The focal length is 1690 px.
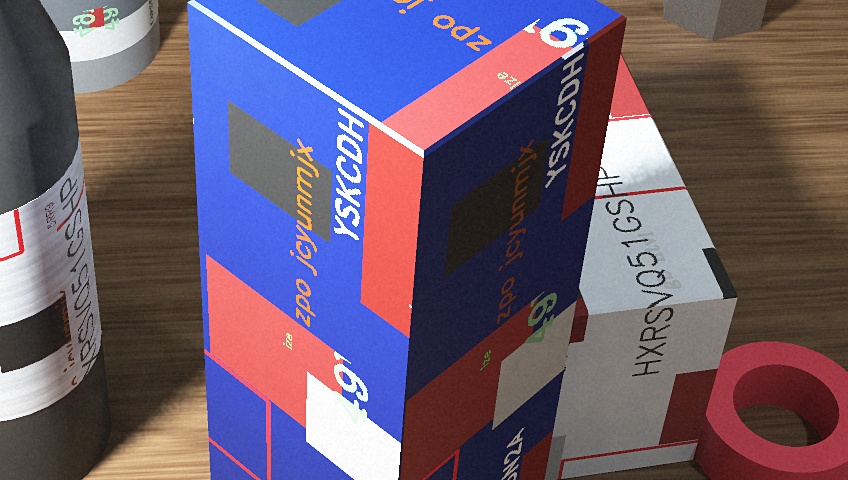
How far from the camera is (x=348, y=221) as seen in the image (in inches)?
13.33

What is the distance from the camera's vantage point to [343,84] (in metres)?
0.32

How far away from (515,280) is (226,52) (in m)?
0.08

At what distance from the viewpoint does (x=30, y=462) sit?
475 mm

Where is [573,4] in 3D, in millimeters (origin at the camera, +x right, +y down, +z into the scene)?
(31, -48, 345)

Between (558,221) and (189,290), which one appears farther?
(189,290)

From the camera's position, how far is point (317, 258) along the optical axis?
35.4 cm

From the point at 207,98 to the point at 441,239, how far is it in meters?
0.06

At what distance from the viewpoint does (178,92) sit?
2.042 feet

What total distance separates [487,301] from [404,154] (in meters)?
0.06

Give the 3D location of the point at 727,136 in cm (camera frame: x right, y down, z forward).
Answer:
(11.2, -3.8, 62.3)

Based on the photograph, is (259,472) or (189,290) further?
(189,290)

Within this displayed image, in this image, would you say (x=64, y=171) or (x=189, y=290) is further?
(x=189, y=290)

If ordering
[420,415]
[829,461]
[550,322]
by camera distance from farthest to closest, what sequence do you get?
1. [829,461]
2. [550,322]
3. [420,415]

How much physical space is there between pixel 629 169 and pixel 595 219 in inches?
0.97

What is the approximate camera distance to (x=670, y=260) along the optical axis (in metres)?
0.47

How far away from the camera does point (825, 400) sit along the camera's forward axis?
0.52 m

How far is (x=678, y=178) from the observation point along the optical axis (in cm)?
49.4

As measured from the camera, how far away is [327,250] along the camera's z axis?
1.147ft

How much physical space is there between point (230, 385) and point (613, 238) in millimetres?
123

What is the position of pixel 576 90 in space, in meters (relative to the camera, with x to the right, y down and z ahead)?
(0.031, -0.030, 0.344)

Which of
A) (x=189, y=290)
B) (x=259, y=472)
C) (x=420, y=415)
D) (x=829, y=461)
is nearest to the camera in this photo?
(x=420, y=415)

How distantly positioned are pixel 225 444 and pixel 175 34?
0.26m
